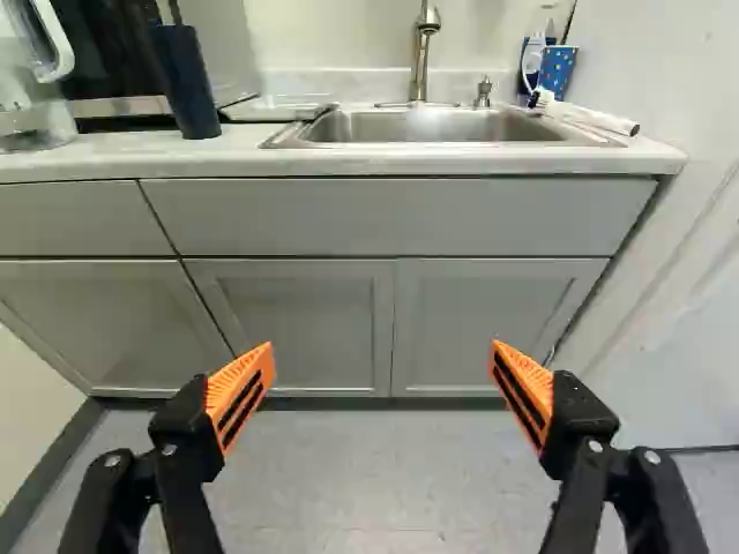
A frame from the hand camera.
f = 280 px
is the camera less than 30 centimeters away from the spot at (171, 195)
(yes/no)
no
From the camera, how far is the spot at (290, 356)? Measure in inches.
27.1 inches
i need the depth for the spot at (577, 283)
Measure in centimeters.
55.5 centimeters
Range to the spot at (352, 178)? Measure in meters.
0.445 meters
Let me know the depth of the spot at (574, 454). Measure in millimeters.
103 millimeters
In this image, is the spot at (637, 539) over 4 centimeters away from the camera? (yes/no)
yes
